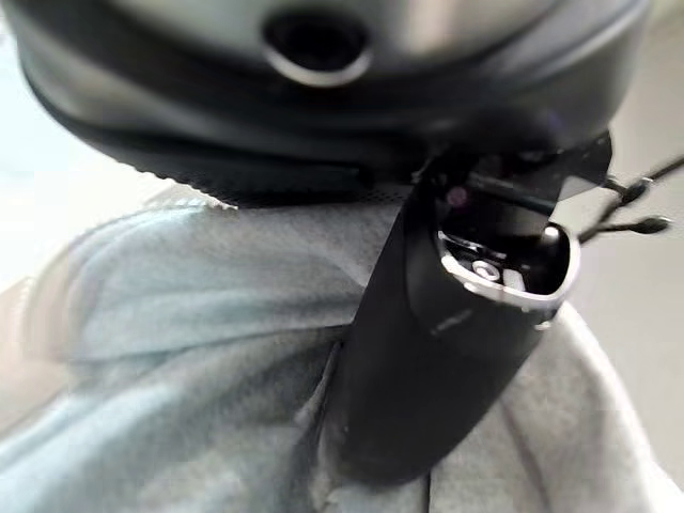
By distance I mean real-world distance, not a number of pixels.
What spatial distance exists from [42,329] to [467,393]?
15.0 centimetres

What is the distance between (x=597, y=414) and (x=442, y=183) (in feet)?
0.230

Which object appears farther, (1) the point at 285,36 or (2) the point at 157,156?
(2) the point at 157,156

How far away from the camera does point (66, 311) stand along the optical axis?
0.113m

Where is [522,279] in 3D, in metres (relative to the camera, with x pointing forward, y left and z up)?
(0.063, -0.032, -0.002)

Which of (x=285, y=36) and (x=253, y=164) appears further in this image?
(x=253, y=164)

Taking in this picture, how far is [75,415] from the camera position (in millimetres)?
111

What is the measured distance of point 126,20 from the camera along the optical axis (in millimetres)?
35

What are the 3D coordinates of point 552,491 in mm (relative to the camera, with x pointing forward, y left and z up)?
(85, -51, -58)

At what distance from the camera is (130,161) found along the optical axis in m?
0.069

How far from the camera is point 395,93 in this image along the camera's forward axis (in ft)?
0.167

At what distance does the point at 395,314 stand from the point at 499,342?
0.80 inches

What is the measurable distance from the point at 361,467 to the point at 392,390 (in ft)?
0.104

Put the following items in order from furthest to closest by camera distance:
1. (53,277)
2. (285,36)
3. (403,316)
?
(53,277), (403,316), (285,36)

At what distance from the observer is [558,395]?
0.278 ft

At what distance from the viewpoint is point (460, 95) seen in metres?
0.051

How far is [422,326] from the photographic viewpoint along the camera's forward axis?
63mm
